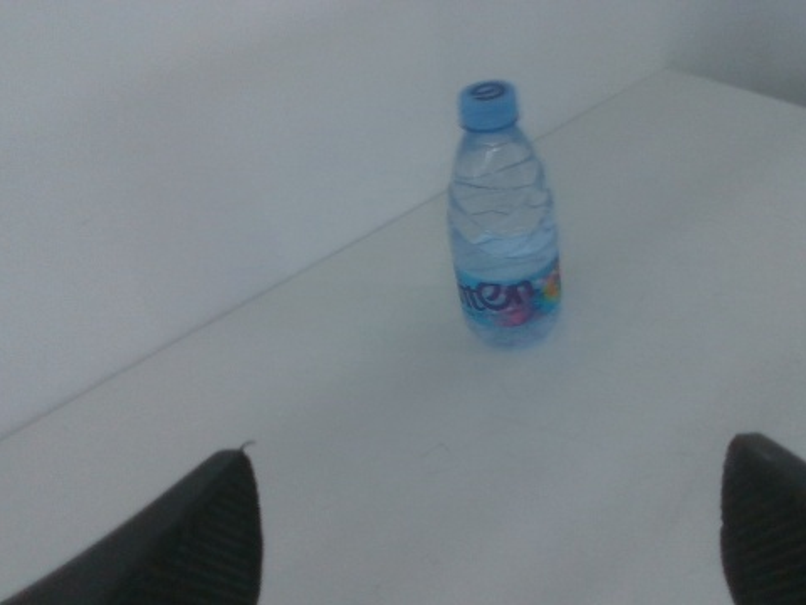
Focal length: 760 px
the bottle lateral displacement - 0.6in right.
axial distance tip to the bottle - 12.2in.
